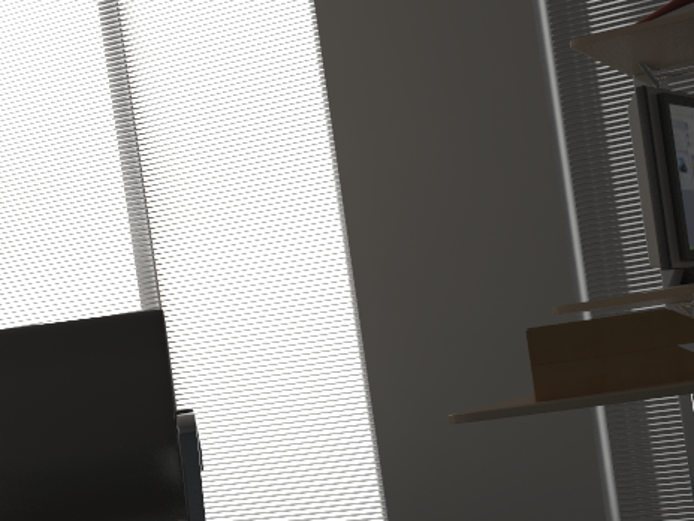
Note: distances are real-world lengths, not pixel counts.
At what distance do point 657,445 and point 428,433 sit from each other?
2.62ft

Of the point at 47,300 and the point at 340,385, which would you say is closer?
the point at 340,385

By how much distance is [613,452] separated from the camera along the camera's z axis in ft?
14.1

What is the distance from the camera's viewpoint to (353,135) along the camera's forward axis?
15.4ft

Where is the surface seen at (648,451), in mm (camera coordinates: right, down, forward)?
(985, 623, 4245)

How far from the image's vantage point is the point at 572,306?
2532 millimetres

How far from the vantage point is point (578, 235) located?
14.5 ft

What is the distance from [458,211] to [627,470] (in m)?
1.04

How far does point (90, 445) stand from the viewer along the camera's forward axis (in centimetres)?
329

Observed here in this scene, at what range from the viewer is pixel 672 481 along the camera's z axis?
420 centimetres

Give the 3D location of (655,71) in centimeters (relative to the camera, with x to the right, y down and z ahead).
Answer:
(77, -47, 327)

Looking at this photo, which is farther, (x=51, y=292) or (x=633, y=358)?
(x=51, y=292)

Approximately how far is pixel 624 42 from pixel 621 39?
36 mm

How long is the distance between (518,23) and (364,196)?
2.63 ft

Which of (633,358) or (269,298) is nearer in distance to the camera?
(633,358)

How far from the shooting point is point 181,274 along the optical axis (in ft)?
17.3

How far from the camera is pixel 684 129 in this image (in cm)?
274

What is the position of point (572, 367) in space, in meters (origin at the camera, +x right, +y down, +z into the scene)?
(0.35, 0.17, 2.05)

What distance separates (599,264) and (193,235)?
159 centimetres

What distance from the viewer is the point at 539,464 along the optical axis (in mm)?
4354

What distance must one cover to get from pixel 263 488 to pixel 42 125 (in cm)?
175

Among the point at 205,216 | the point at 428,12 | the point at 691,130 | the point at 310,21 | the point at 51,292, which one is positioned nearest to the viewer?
the point at 691,130

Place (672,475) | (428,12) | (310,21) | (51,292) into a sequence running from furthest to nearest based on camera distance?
1. (51,292)
2. (310,21)
3. (428,12)
4. (672,475)
